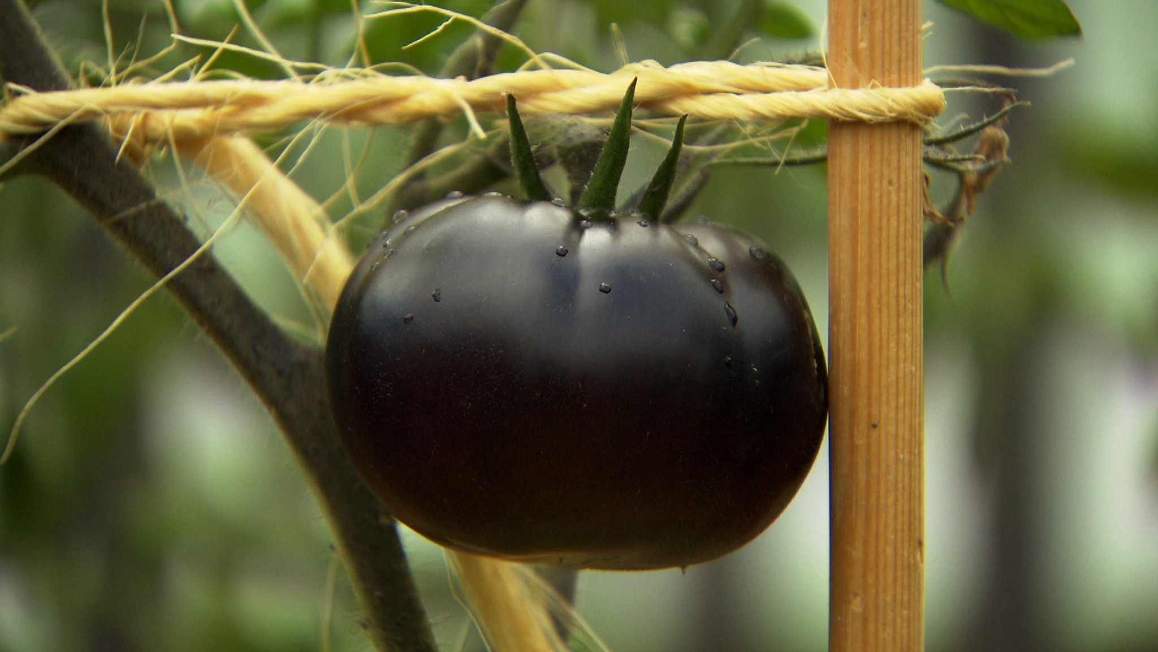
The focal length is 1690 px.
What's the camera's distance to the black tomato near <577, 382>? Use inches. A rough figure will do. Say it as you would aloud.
Eight inches
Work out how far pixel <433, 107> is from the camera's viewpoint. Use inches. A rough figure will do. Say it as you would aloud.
Nine inches
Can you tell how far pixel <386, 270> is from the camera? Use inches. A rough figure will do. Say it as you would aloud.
Nine inches
